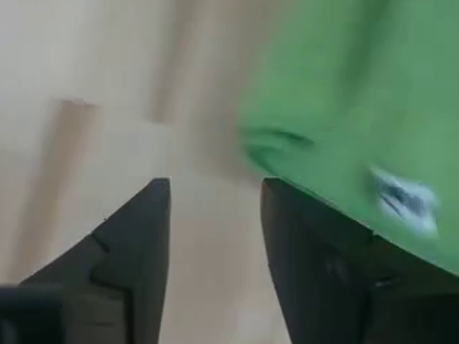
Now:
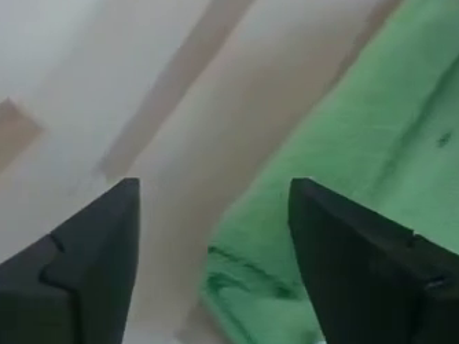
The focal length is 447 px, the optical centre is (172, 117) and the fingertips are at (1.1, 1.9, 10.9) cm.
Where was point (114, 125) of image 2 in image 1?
[146, 78]
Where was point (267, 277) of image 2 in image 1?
[298, 138]
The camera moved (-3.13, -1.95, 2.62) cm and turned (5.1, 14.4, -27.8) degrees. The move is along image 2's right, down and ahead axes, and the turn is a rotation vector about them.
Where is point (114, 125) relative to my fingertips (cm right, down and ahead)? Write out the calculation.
Match in image 1: (146, 78)
Lens distortion: small
Corrected for the turn = (146, 78) rotated by (-5.1, -14.4, 27.8) degrees = (47, 80)
Disparity in x = 47 - 114 = -67 px
Pixels from centre = 47 - 172 = -125 px
Depth = (focal length · move right - pixels from centre · move ahead) / disparity = (447 · (-3.13) - (-125) · 2.62) / (-67) = (-1399.11 - (-327.5)) / (-67) = -1071.61 / (-67) = 16.0 cm
Right of the camera = (x - centre x) · depth / focal length = (114 - 172) · 16.0 / 447 = -2.1 cm
Down from the camera = (y - centre y) · depth / focal length = (125 - 117) · 16.0 / 447 = 0.3 cm
From the fingertips = (right, down, depth) - fingertips = (-2.1, 0.3, 16.0) - (1.1, 1.9, 10.9) = (-3.2, -1.6, 5.1) cm
Between the fingers? no
